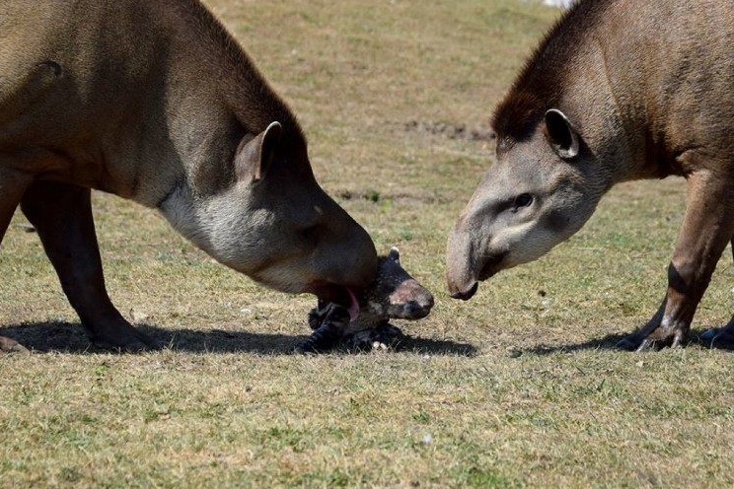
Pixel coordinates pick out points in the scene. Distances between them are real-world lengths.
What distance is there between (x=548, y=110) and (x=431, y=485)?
6.21 meters

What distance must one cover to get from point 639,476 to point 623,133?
18.7ft

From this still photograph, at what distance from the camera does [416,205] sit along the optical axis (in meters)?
29.6

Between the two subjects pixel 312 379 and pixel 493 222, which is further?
pixel 493 222

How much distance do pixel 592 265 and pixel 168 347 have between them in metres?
7.30

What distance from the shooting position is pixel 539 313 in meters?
18.7

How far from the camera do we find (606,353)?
15834 mm

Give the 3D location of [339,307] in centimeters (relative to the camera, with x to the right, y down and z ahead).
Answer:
(-19, 44, 1633)

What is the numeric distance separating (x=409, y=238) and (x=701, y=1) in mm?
9441

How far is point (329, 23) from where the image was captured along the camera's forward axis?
4753 centimetres

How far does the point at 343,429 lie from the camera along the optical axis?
1186 centimetres

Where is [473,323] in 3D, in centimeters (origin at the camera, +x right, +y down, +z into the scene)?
(82, 61, 1806)

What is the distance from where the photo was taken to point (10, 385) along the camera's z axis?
1335 centimetres

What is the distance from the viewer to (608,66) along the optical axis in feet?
53.1

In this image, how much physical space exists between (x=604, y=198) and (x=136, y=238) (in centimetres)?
853

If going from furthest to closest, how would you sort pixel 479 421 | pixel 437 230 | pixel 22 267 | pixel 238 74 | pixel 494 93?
1. pixel 494 93
2. pixel 437 230
3. pixel 22 267
4. pixel 238 74
5. pixel 479 421

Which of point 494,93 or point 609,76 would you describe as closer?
point 609,76

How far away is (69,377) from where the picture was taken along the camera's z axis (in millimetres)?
13830

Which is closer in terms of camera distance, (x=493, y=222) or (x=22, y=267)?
(x=493, y=222)

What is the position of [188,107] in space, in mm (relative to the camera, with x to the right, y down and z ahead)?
(-1160, -890, 15243)

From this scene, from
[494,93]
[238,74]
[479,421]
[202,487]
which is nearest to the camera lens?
[202,487]

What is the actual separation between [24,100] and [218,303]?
5.02 metres

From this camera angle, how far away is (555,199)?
54.8 feet
